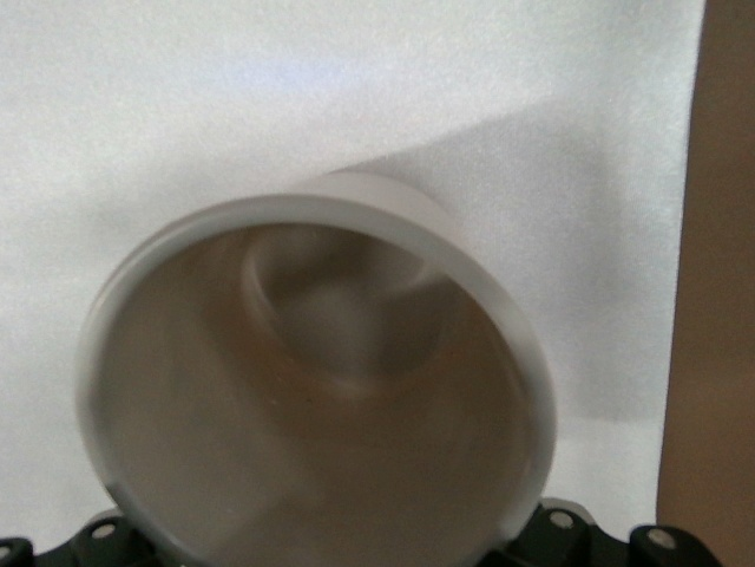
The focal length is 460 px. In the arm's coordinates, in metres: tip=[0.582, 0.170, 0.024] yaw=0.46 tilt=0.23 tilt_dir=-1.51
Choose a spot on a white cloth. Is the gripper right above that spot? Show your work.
White cloth: pixel (536, 115)
Spot straight below the gripper: (357, 419)
Error right in the picture: about 0.059 m
Error up in the picture: about 0.114 m
Picture right, in the arm's axes = (cos(yaw), sin(yaw)) = (cos(0.46), sin(0.46)) = (0.896, 0.444)
Picture up, in the arm's axes = (-sin(yaw), cos(yaw)) = (-0.444, 0.896)
Move = error right * picture right + error up * picture up = 0.059 * (0.896, 0.444) + 0.114 * (-0.444, 0.896) = (0.002, 0.128) m
New position = tip + move = (0.582, 0.170) + (0.002, 0.128) = (0.584, 0.298) m
Distance to move = sqrt(0.002^2 + 0.128^2) = 0.128 m
Lined up (within 0.02 m)? 0.128 >= 0.02, so no
